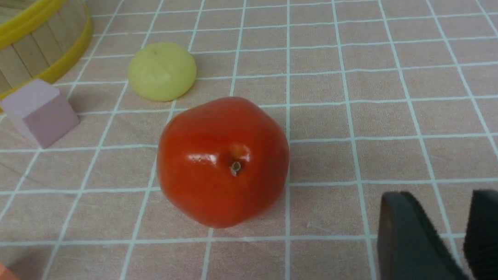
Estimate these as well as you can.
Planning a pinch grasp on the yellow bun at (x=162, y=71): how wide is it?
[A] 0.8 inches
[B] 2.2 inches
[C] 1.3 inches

B

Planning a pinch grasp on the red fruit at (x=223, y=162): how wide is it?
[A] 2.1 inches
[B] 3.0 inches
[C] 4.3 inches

B

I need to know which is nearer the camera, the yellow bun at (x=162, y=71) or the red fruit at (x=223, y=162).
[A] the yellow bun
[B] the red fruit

B

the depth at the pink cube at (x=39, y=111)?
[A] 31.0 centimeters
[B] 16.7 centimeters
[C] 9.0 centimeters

A

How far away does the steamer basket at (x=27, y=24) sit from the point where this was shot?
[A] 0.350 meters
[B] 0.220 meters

A

